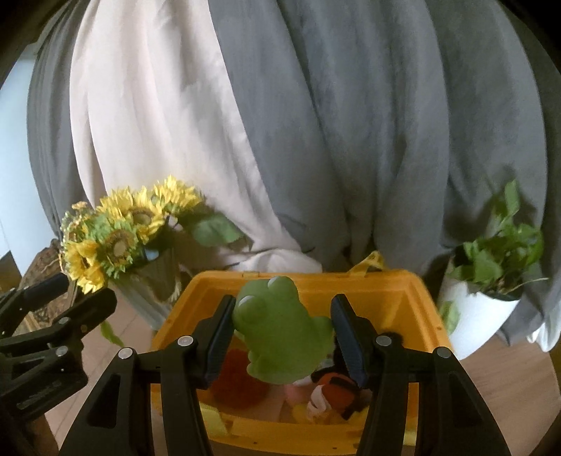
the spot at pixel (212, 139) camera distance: 315 mm
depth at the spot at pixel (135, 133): 310 mm
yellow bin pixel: (414, 298)
